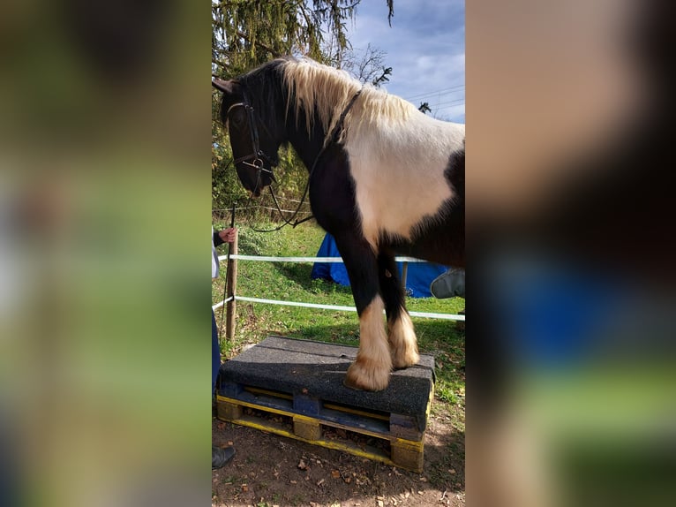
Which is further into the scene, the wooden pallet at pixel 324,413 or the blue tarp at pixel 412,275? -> blue tarp
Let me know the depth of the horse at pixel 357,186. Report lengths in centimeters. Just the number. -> 199
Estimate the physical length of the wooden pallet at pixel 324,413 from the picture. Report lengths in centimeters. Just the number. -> 110
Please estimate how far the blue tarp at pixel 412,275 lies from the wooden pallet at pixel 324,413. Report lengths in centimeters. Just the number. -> 238
